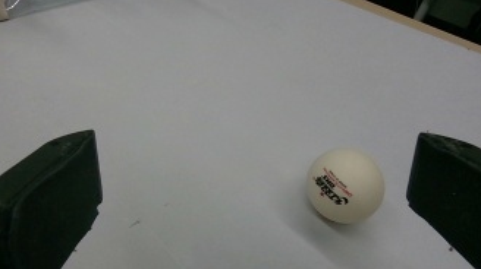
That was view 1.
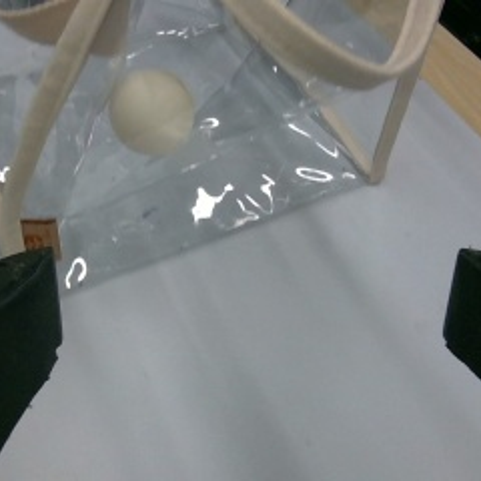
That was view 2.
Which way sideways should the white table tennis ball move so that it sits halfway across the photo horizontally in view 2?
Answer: right
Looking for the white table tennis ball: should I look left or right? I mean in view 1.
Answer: right
